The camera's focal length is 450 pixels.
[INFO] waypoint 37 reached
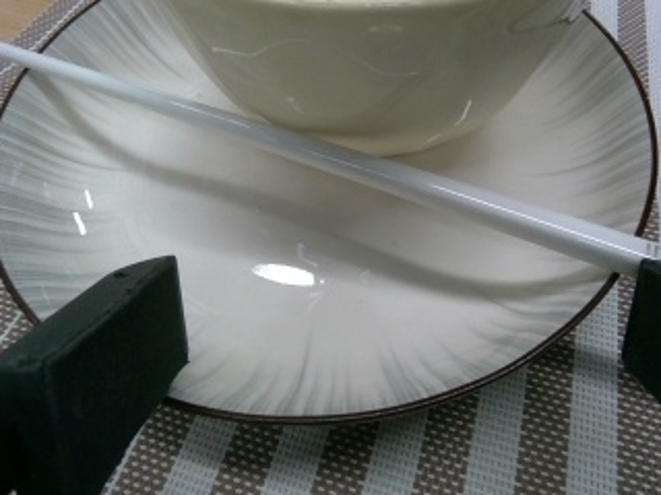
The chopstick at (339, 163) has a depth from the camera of 117 mm.
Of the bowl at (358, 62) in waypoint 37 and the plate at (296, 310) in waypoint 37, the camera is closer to the bowl.
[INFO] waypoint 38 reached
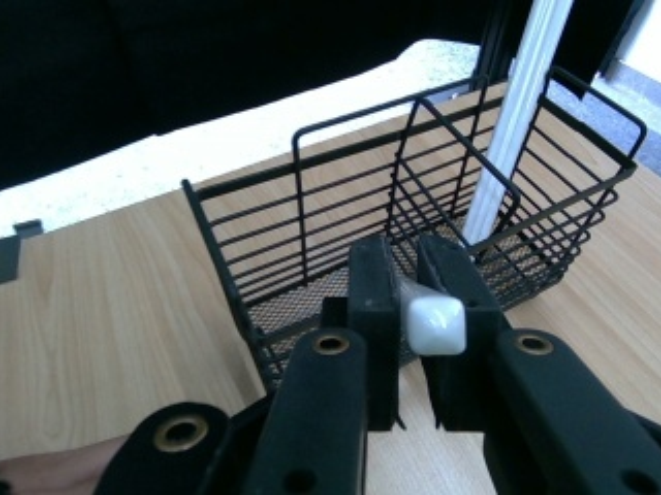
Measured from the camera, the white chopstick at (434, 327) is 73 mm away.
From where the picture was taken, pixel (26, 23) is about 875 mm away.
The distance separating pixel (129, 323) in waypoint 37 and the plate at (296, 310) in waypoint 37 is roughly 54 mm.
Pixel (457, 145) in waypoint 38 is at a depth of 425 mm.
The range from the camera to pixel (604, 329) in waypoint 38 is 293 mm.
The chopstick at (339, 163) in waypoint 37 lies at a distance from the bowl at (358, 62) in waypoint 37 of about 34 mm.
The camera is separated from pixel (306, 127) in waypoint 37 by 112 mm.
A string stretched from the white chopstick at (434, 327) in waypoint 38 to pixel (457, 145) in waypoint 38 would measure 384 mm.
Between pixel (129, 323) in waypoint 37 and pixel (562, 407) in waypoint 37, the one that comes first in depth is pixel (129, 323) in waypoint 37.
